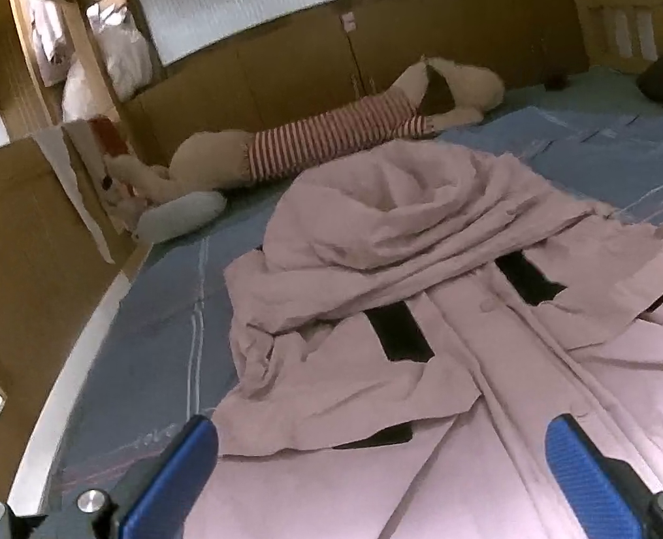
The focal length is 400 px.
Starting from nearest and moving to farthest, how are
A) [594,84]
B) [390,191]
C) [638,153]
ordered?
[390,191], [638,153], [594,84]

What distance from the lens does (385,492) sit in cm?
21.1

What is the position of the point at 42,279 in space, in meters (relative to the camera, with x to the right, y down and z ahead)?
(-0.573, 0.005, 0.638)

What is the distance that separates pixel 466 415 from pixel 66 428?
57.3 cm

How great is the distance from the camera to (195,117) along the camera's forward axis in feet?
4.25

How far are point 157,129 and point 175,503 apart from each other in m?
1.46

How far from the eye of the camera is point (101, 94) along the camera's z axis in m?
1.13

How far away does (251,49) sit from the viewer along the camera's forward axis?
123.3 centimetres

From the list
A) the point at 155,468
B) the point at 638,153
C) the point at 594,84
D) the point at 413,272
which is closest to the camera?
the point at 155,468

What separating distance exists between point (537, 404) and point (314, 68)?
52.76 inches

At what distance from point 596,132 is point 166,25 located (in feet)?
4.67

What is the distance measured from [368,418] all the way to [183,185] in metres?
1.00

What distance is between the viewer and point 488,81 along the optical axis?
105.5 centimetres

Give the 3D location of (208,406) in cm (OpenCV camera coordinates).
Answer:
(-14.0, 14.8, 41.2)

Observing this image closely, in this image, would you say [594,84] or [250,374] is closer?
[250,374]

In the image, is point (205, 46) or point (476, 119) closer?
point (476, 119)

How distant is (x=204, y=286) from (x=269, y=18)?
1.09 meters

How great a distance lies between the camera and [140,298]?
0.79 meters

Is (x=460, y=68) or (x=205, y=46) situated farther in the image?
(x=205, y=46)

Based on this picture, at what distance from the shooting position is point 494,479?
0.661ft

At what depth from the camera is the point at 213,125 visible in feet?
4.33

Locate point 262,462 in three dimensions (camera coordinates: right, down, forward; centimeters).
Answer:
(-5.1, 13.1, 25.1)

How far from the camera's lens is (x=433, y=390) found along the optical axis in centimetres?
27.0
